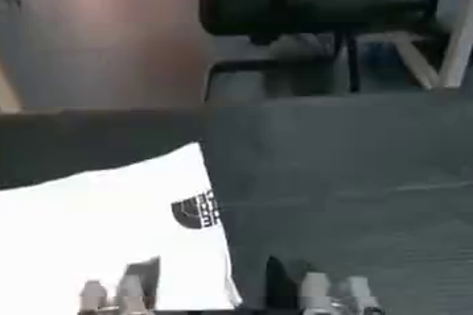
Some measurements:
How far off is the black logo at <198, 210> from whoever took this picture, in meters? 0.258 meters.
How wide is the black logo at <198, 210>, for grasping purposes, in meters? 0.025 meters.
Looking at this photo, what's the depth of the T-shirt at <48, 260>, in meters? 0.245 meters.
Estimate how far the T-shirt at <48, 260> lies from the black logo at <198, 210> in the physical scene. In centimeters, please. 9.1 centimeters.
